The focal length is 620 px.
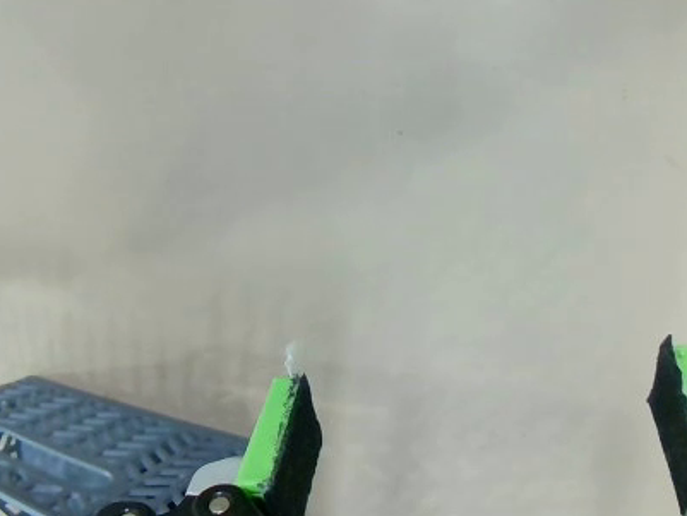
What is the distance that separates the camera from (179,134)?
0.30m

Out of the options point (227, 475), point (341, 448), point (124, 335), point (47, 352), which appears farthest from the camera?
point (47, 352)

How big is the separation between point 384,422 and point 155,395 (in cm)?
13.0

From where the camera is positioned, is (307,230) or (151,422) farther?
(151,422)

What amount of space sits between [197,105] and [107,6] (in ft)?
0.28

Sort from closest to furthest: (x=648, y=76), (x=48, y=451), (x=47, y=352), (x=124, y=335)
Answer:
(x=648, y=76), (x=48, y=451), (x=124, y=335), (x=47, y=352)

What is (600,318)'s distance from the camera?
253 mm

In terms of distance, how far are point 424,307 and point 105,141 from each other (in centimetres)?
19.1

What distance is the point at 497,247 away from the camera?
263mm

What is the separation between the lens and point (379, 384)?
288 millimetres

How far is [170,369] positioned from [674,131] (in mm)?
274

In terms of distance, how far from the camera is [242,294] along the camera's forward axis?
30.4 cm

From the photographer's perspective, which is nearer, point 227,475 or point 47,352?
point 227,475

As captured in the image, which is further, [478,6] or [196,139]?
[196,139]

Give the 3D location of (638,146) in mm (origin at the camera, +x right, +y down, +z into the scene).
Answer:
(124, -45, 239)

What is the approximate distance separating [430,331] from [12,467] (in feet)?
0.65

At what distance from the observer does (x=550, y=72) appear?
246 millimetres

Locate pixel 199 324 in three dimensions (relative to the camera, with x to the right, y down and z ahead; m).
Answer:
(-0.074, 0.035, 0.314)

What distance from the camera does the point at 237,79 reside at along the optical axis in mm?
290

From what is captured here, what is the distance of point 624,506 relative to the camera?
0.851 ft

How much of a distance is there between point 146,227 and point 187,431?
10.9 cm

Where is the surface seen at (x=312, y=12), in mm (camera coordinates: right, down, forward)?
(-15, -114, 274)

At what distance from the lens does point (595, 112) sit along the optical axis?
0.795 feet
